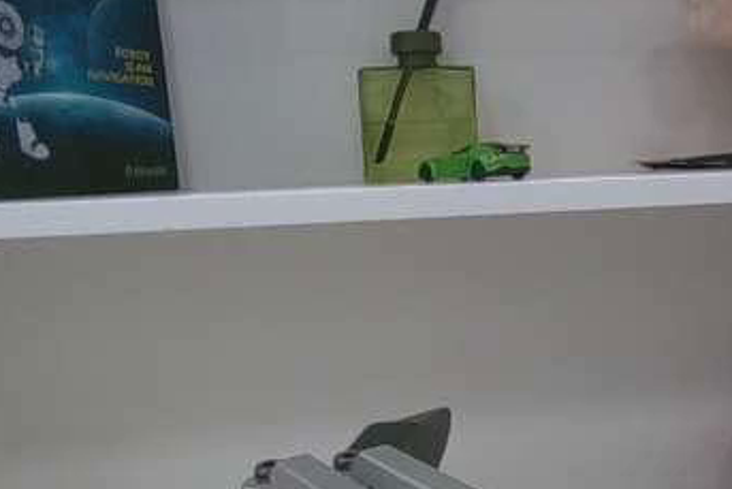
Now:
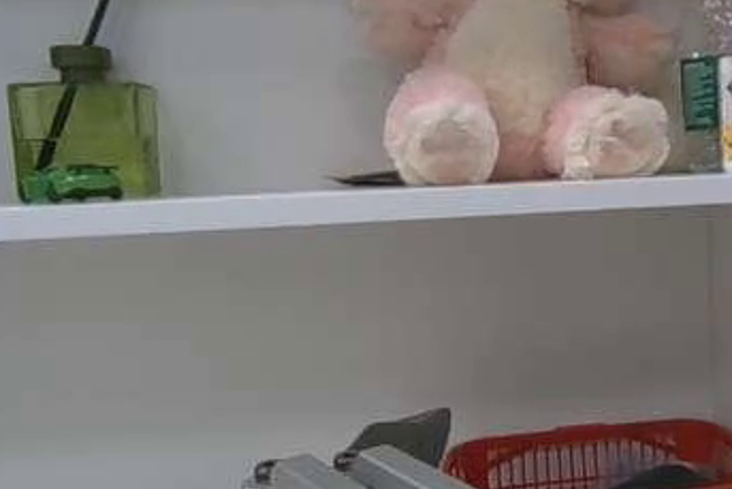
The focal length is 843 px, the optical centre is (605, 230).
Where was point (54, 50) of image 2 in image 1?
[394, 36]
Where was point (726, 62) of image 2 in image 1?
out of view
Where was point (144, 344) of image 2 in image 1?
[457, 324]
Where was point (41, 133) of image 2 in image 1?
[382, 116]
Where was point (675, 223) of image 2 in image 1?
out of view
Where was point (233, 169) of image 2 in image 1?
[543, 154]
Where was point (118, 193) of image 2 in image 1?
[525, 172]
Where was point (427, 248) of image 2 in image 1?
[720, 232]
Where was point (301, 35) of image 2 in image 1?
[609, 23]
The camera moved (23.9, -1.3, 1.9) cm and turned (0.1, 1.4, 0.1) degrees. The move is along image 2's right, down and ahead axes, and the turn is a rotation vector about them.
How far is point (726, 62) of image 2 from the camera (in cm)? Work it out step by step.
In image 1: out of view, so can't triangulate
Depth ~ 56.6 cm
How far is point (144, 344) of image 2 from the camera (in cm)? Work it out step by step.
In image 1: (457, 324)
Lens distortion: small
Without the rotation = (457, 324) rotated by (-0.1, -1.4, -0.1) degrees = (436, 326)
Disparity in x = 436 - 144 = 292 px
Pixels from centre = 436 - 605 = -169 px
Depth = (focal length * move right - pixels from centre * move ahead) / disparity = (843 * 23.9 - (-169) * 1.9) / 292 = (20147.7 - (-321.1)) / 292 = 20468.8 / 292 = 70.1 cm
